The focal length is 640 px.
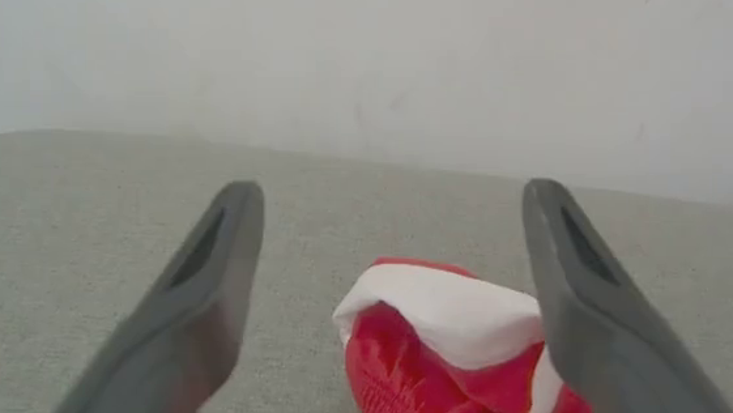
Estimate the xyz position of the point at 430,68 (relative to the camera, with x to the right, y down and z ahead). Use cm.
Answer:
(5.6, -12.3, 56.7)

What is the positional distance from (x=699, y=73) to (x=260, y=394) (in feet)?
1.566

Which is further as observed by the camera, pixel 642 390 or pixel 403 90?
pixel 403 90

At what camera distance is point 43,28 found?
1.896ft

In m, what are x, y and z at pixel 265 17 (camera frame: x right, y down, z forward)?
(-0.089, -0.164, 0.552)

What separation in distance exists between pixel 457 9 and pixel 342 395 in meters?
0.365

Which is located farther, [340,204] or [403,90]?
[403,90]

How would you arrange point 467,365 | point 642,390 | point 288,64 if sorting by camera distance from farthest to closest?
1. point 288,64
2. point 467,365
3. point 642,390

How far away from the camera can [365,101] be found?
0.592 metres

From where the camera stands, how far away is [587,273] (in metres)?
0.081

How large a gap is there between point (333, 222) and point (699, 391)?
0.314 meters

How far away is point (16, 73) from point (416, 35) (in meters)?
0.375

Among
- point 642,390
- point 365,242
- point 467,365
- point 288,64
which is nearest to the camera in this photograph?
point 642,390

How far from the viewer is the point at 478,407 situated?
228mm

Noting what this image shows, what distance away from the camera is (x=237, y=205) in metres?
0.099

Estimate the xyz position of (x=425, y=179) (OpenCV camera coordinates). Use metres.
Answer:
(0.038, -0.018, 0.427)

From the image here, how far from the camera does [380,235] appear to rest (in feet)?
1.196

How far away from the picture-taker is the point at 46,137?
47.4cm

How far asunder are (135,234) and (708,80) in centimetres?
48.8

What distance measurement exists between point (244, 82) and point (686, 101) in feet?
1.336

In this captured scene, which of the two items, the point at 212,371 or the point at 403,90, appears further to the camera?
the point at 403,90

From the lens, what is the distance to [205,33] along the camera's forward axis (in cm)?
56.6

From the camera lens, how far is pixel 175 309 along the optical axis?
8.2 cm
